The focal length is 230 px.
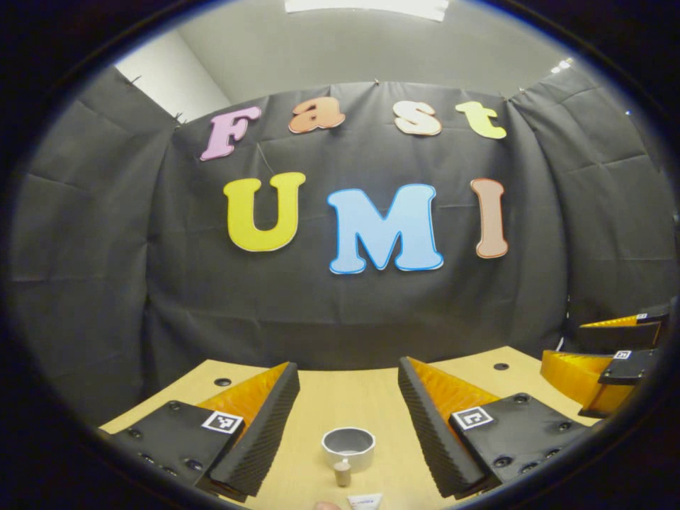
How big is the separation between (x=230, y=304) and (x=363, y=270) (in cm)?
45.8

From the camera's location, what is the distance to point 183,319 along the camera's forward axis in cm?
68.0

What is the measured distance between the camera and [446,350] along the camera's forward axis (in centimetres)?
67.0

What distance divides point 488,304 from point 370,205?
21.14 inches

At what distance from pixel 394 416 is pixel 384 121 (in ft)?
3.218

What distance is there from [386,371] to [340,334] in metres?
0.221

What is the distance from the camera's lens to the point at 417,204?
0.644m

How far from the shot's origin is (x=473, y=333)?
661mm

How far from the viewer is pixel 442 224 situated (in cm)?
64.2

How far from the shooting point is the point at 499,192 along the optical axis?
1.982 feet

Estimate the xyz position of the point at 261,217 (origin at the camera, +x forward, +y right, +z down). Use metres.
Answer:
(0.681, -0.250, -0.138)

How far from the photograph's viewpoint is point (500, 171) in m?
0.605

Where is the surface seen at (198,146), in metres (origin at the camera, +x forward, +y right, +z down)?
(0.683, -0.570, -0.502)

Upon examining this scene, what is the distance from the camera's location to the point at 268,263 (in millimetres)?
683
